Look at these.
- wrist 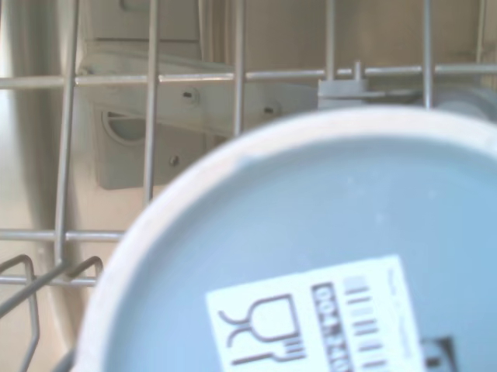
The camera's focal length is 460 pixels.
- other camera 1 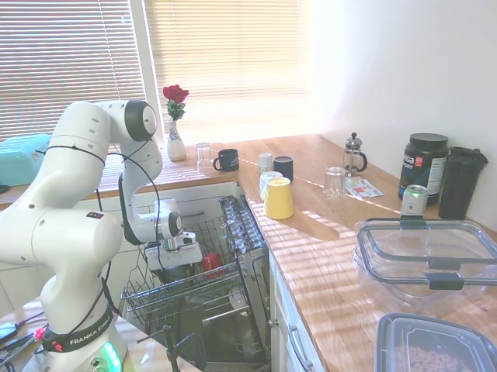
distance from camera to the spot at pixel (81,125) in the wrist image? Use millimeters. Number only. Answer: 301
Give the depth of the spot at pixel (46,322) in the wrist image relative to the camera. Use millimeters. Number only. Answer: 320
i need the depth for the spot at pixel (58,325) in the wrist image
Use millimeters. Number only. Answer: 322
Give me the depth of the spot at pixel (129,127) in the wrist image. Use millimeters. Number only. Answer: 303
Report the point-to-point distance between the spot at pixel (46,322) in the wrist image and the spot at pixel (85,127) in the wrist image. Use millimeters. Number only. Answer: 136
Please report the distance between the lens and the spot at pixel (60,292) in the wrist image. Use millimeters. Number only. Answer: 319
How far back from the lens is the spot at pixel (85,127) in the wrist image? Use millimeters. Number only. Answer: 301
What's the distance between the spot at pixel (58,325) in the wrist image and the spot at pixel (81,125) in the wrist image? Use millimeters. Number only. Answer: 138
